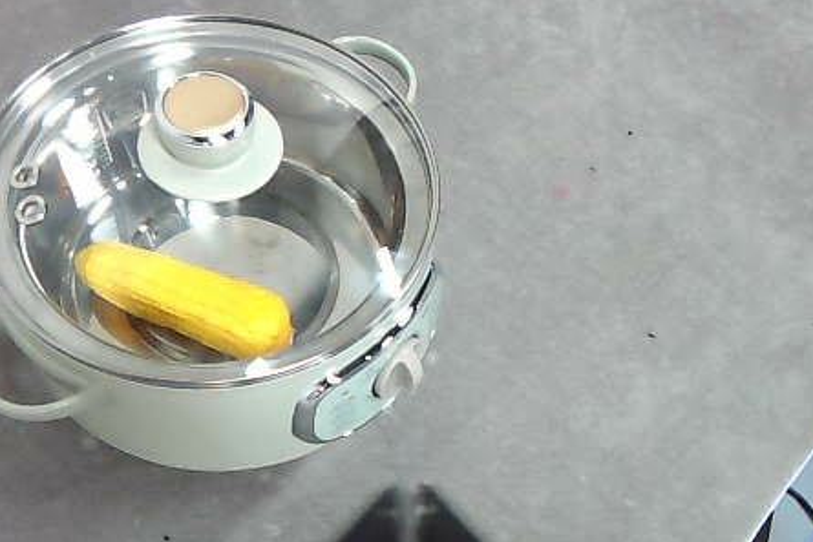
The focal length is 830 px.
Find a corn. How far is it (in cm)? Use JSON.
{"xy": [185, 300], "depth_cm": 43.7}
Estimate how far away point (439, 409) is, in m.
0.540
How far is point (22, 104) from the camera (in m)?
0.453
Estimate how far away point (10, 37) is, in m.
0.649
